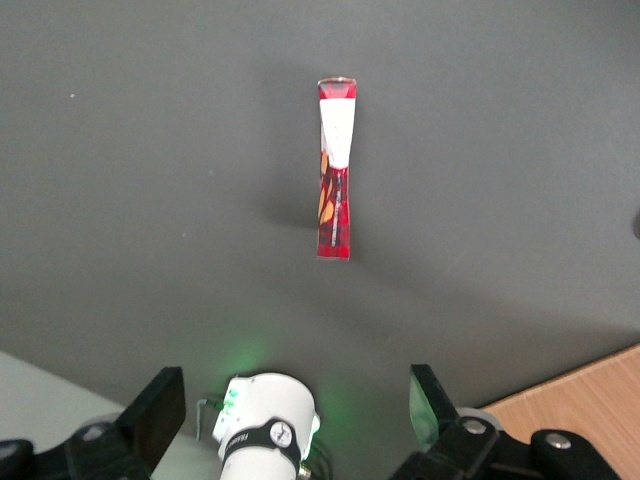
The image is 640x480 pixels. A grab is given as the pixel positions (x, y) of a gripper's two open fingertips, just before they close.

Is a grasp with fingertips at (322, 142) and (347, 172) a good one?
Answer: No

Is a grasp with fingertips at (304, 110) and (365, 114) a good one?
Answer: No

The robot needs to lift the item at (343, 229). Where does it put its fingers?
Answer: [[317, 172], [356, 173]]

